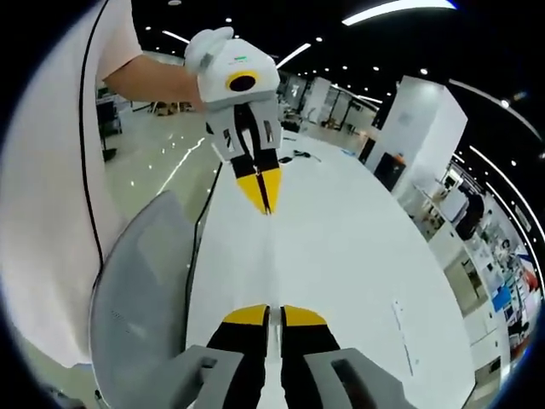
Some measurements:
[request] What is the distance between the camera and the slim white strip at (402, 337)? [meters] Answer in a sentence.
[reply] Measured from the camera, the slim white strip at (402, 337) is 0.342 m away.
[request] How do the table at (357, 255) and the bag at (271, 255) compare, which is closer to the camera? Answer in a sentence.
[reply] Between the table at (357, 255) and the bag at (271, 255), the one more in the foreground is the bag.
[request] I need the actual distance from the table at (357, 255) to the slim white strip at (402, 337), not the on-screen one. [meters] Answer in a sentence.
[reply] The distance from the table at (357, 255) to the slim white strip at (402, 337) is 0.330 m.
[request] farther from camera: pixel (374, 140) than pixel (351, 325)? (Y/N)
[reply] Y
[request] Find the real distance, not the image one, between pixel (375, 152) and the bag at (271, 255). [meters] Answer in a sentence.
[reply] A straight line from pixel (375, 152) to the bag at (271, 255) would be 3.235 m long.
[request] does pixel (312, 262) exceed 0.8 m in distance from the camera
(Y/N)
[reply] N
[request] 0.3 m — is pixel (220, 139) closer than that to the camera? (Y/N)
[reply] Y
